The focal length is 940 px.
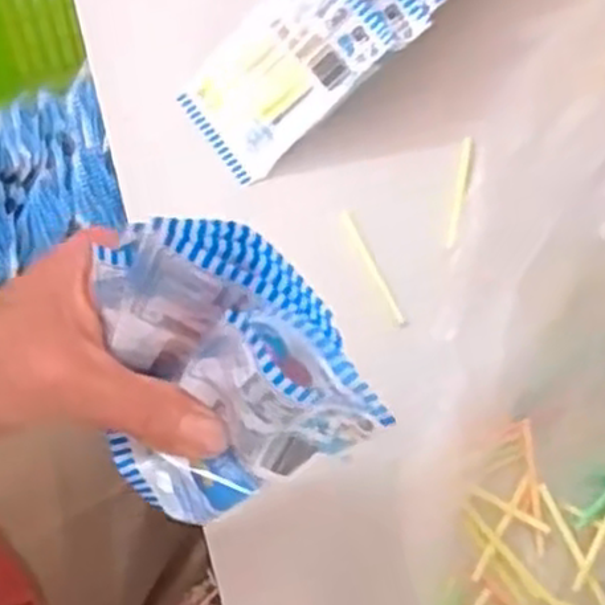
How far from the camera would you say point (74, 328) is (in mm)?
303

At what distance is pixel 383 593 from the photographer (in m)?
0.423

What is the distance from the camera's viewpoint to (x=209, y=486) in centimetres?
30.5

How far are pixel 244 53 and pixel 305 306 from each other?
0.274 meters

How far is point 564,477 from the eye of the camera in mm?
451

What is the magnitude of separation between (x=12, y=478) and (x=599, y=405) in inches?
12.84

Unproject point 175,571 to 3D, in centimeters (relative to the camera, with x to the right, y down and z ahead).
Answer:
(-8.3, 17.6, 59.3)

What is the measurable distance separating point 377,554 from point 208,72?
271mm

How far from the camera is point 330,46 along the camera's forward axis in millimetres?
489

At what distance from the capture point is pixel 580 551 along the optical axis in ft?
1.417

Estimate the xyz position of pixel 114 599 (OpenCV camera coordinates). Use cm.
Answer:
(-11.4, 17.9, 54.5)

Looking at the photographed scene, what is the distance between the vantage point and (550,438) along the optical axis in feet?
1.493

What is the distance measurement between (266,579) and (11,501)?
0.183 metres

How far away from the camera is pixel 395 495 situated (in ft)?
1.397

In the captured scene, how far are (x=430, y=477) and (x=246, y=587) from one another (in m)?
0.103

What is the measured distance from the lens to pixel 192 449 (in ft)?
0.985

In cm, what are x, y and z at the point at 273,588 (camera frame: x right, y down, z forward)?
(-1.4, 13.7, 43.7)

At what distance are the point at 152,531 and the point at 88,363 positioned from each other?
29.7 centimetres
